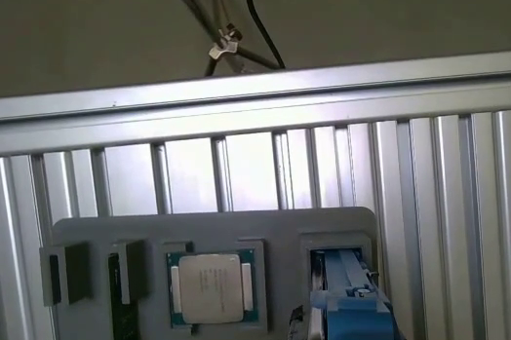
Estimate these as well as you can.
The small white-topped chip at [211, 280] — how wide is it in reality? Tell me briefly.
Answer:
Something like 1.5 inches.
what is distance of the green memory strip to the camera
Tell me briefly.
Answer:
Depth: 9.1 inches.
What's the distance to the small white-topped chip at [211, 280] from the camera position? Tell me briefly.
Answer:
Around 9.1 inches.
